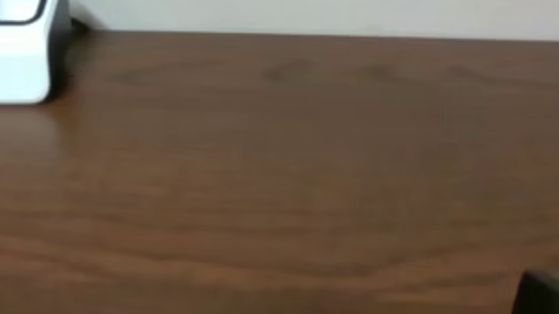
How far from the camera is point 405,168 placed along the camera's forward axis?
1.396 feet

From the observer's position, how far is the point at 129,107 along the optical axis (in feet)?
1.556

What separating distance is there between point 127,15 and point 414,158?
1.070 feet

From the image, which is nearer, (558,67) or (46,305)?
(46,305)

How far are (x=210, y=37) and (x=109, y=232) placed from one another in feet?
0.960

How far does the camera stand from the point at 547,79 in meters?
0.550

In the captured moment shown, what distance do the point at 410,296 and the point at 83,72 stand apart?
1.127ft

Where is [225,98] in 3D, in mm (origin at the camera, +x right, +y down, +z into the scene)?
(-47, -49, 494)

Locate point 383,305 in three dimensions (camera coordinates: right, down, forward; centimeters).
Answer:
(5.2, 7.6, 32.2)

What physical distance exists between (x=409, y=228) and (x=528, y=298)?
27.8 cm

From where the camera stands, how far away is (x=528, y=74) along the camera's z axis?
1.820ft

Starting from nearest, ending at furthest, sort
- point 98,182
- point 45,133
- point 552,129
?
point 98,182
point 45,133
point 552,129

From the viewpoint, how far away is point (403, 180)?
413 millimetres

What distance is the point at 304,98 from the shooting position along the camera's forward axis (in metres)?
0.500

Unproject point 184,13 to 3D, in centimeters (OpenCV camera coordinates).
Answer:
(-9.7, -14.6, 59.2)

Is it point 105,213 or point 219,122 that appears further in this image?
point 219,122

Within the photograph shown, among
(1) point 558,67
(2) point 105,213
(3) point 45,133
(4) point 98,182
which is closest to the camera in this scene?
(2) point 105,213

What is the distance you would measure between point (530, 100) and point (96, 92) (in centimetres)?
35.9

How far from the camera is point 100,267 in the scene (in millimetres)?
329

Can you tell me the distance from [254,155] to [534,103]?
9.45 inches

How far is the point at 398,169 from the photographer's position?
0.423 metres

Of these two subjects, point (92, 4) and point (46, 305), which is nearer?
point (46, 305)

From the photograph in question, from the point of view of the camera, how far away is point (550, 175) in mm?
430
